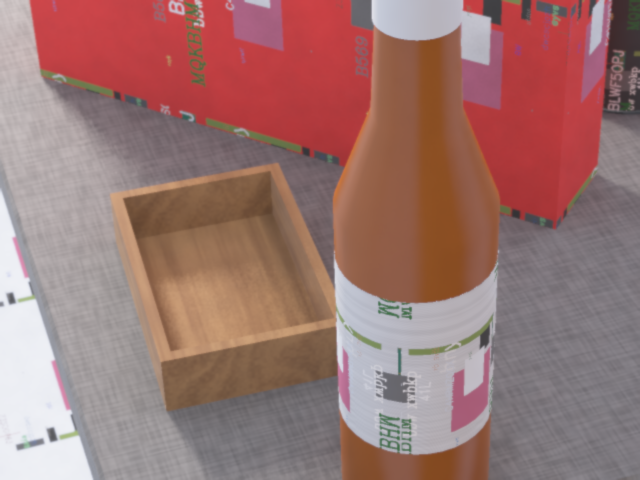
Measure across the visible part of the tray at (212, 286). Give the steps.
True size ≈ 8.6 cm
Endpoints: (134, 303), (322, 264)
Size in the image = √((322 − 134)² + (303 − 264)²) = 192 px
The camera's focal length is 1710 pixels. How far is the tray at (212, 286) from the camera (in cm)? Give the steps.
Depth = focal length × true size / size in the image = 1710 × 8.6 / 192 = 76.6 cm
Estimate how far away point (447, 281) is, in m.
0.601
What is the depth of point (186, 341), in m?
0.763
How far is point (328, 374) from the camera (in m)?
0.744
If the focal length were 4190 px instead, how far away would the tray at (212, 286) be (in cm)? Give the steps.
Depth = focal length × true size / size in the image = 4190 × 8.6 / 192 = 187.7 cm
